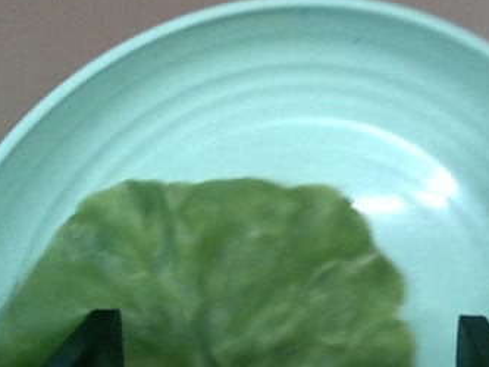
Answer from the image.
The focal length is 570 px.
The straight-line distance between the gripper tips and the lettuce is 1.5 centimeters.
